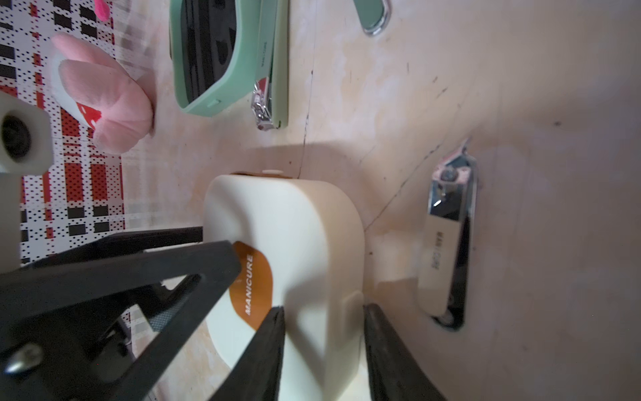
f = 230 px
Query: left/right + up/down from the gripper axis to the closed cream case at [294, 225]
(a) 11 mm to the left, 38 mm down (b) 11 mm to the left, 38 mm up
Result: (b) 11 mm to the left, 38 mm up
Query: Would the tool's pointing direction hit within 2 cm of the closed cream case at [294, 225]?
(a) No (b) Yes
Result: (a) No
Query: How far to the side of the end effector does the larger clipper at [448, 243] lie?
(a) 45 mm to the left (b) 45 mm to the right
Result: (b) 45 mm to the right
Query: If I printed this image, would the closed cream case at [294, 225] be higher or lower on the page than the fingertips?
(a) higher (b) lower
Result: (a) higher
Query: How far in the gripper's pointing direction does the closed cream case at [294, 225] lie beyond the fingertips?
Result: 15 mm
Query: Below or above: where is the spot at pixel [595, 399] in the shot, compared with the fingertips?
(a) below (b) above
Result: (a) below
